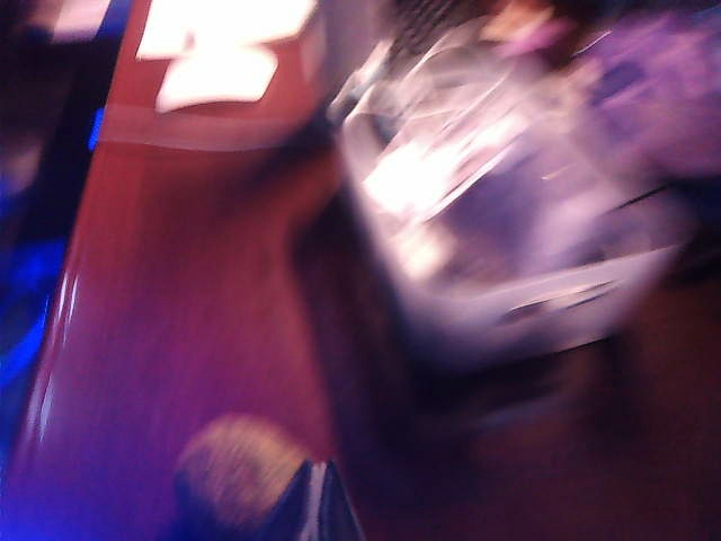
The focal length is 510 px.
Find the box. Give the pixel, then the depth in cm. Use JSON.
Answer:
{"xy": [507, 225], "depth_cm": 29.0}

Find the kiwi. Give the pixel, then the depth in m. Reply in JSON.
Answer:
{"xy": [231, 473], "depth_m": 0.227}

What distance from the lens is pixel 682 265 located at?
375mm

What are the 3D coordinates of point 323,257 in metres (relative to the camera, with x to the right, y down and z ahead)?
(-0.033, -0.009, 0.393)

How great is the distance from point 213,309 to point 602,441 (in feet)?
0.854

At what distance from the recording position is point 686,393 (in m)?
0.309

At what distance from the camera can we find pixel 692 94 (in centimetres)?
36.7

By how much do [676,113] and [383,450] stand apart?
1.013 ft

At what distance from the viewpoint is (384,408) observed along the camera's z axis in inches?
12.13

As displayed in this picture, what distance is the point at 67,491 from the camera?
27.6cm

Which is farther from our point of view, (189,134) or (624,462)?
(189,134)

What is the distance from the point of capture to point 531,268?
0.909 feet

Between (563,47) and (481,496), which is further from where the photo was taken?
(563,47)

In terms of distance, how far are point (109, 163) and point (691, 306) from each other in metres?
0.490

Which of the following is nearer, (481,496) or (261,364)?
(481,496)

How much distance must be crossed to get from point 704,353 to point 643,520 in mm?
123

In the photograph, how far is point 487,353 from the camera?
11.99 inches

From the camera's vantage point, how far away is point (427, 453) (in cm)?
28.9

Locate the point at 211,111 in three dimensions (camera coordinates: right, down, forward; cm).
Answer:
(-16.1, -16.3, 53.2)
